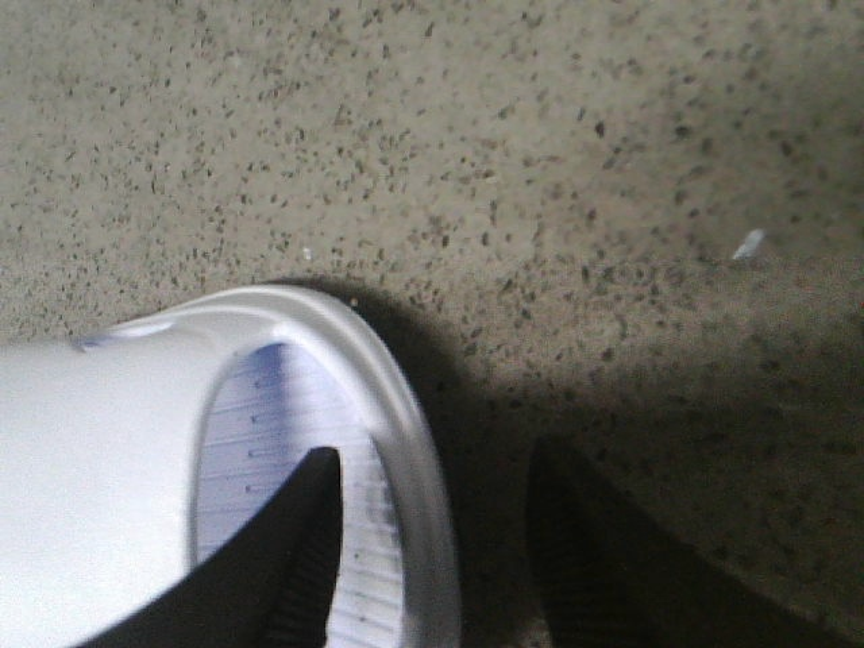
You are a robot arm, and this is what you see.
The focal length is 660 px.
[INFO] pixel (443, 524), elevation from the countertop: 1.7 cm
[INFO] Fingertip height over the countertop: 2.6 cm
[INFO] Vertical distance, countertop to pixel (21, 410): 4.9 cm
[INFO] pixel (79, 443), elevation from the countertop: 4.7 cm
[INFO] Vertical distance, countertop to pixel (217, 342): 3.1 cm
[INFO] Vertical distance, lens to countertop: 12.8 cm
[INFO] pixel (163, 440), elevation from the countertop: 4.2 cm
